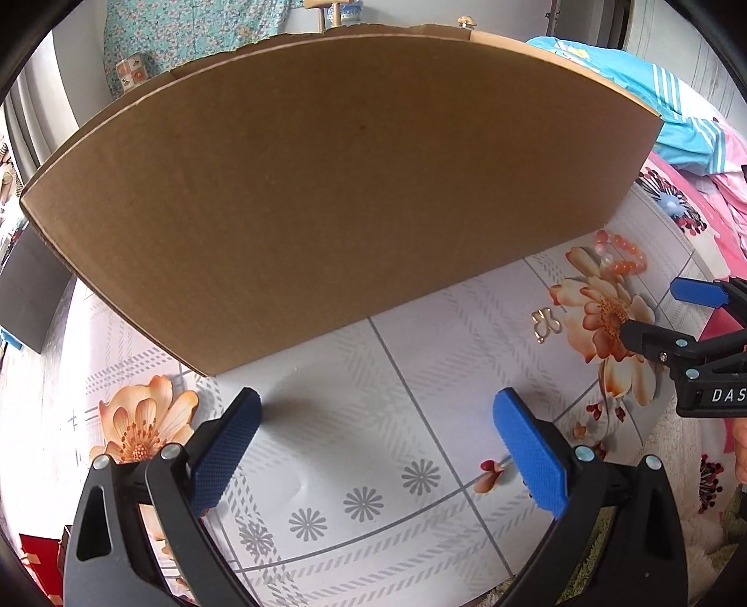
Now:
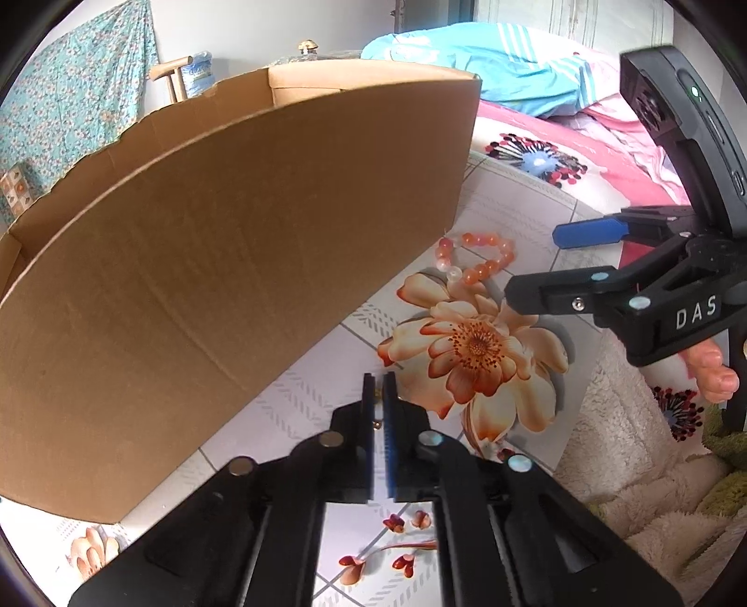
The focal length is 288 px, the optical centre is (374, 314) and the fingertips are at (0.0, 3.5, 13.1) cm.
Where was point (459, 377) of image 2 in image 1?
[601, 337]
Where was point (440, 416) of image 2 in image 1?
[586, 360]
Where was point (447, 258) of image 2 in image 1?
[603, 246]
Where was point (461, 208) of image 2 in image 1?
[612, 214]
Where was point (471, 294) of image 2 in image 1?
[614, 281]
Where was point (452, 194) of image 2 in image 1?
[614, 199]
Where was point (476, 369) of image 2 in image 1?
[612, 336]
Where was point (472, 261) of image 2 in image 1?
[618, 257]
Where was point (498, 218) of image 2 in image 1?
[637, 235]
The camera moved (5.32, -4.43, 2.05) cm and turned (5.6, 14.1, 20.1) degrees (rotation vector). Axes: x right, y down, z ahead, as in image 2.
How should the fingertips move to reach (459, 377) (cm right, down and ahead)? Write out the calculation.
In image 1: (601, 337)
Lens distortion: too large to triangulate
Depth by eye ≈ 13.4 cm
Right of the camera ≈ 4.2 cm
Down from the camera ≈ 3.1 cm
Offset = (right, down, depth) - fingertips = (4.2, 3.1, 13.4) - (0.0, 3.5, 13.1) = (4.2, -0.4, 0.3) cm
Between the fingers? maybe
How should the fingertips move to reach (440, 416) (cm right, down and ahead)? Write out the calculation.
In image 1: (586, 360)
Lens distortion: too large to triangulate
Depth by eye ≈ 12.3 cm
Right of the camera ≈ 3.0 cm
Down from the camera ≈ 4.6 cm
Offset = (right, down, depth) - fingertips = (3.0, 4.6, 12.3) - (0.0, 3.5, 13.1) = (3.0, 1.1, -0.8) cm
Between the fingers? maybe
